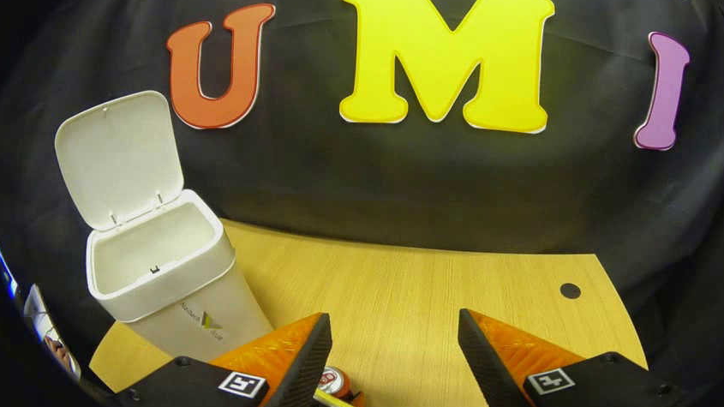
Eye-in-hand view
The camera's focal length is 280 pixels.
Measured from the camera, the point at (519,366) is 0.075 m away.
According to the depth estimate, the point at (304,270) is 0.619 m from the camera.
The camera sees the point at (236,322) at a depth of 0.324 m.
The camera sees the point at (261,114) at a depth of 0.505 m.
